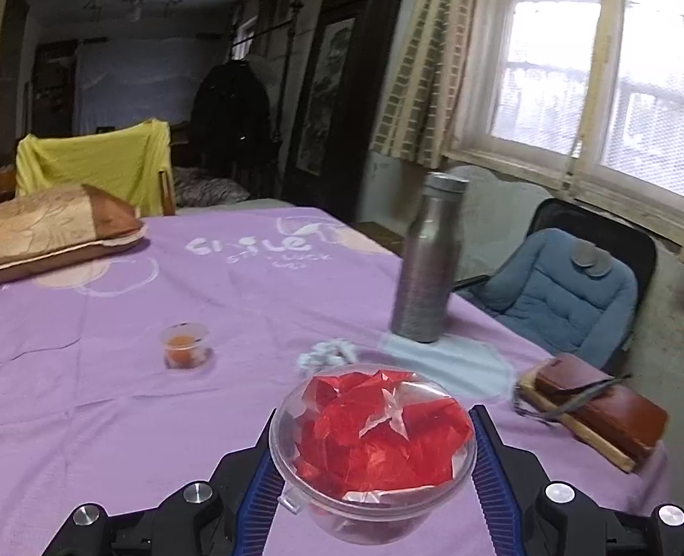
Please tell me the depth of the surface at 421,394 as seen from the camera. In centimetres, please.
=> 10.6 centimetres
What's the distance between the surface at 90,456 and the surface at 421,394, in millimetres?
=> 310 millimetres
